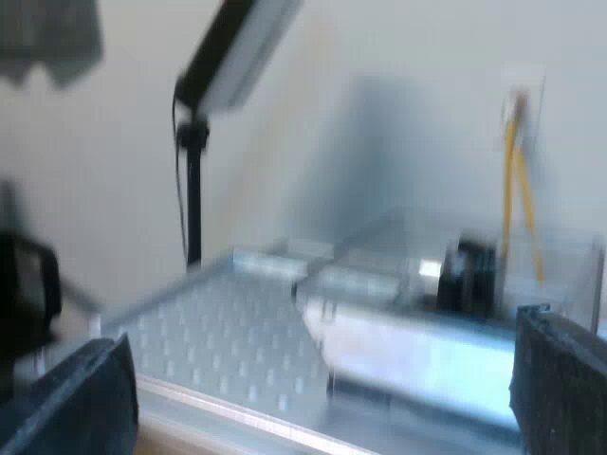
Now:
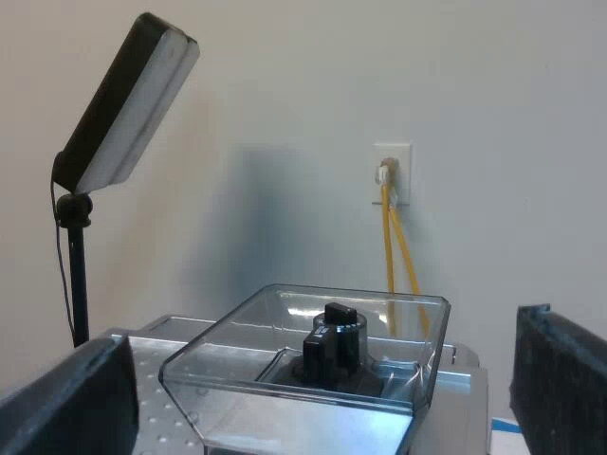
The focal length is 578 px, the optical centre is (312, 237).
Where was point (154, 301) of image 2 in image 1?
[262, 227]
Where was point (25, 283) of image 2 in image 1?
[145, 200]
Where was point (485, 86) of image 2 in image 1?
out of view
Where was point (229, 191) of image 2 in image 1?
[343, 120]
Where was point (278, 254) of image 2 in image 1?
[388, 188]
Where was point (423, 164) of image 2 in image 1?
[559, 98]
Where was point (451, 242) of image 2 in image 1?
[582, 186]
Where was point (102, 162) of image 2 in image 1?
[223, 82]
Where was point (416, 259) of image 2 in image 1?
[539, 202]
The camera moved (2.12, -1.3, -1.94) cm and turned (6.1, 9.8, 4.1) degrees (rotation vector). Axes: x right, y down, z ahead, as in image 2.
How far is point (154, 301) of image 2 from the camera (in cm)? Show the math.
In image 1: (262, 227)
Lens distortion: small
Corrected for the turn = (262, 227) rotated by (-6.1, -9.8, -4.1) degrees = (161, 297)
Disparity in x = 161 - 154 = 7 px, too small to triangulate
Depth ≈ 138.9 cm
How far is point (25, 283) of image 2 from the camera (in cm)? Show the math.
In image 1: (145, 200)
Lens distortion: small
Corrected for the turn = (145, 200) rotated by (-6.1, -9.8, -4.1) degrees = (31, 278)
Disparity in x = 31 - 25 = 6 px, too small to triangulate
Depth ≈ 145.1 cm
